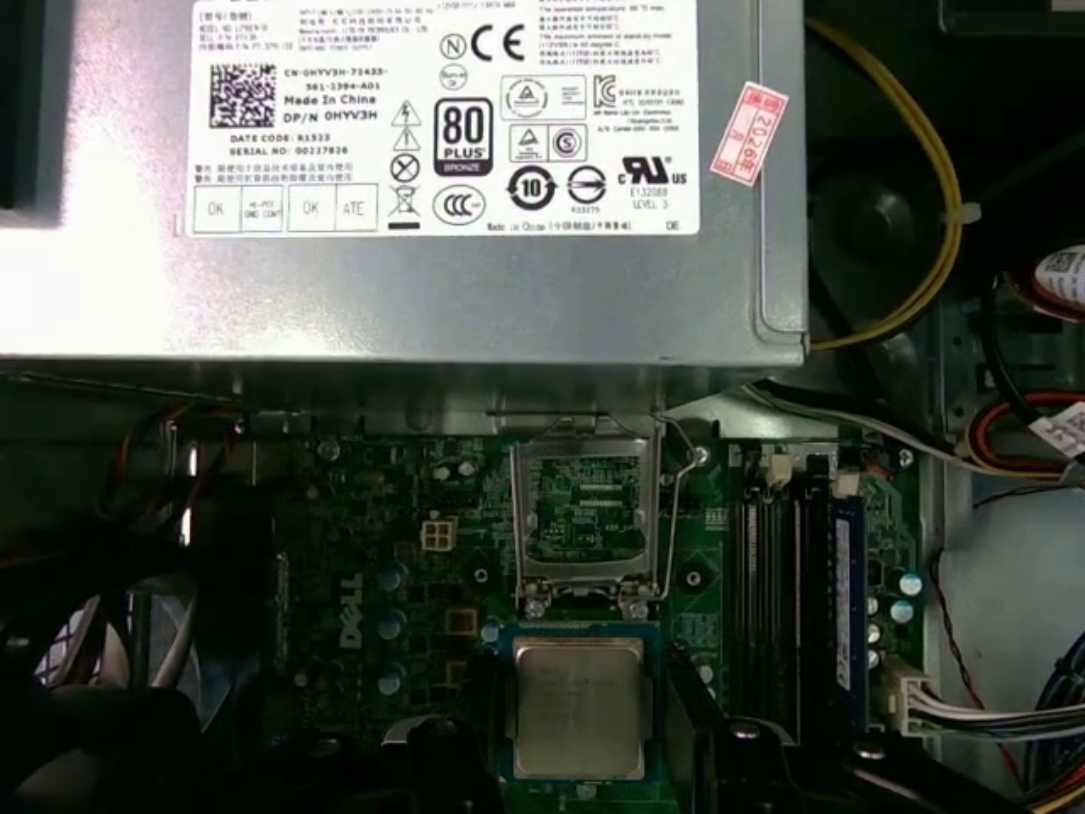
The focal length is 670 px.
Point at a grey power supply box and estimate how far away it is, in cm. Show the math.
Location: (443, 187)
Edge pixels: (38, 200), (804, 200)
Size in the image = 804 - 38 = 766 px
Actual size: about 11.7 cm
Distance = focal length * actual size / size in the image = 670 * 11.7 / 766 = 10.2 cm
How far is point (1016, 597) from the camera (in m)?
0.247
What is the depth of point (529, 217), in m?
0.101
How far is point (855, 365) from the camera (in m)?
0.250
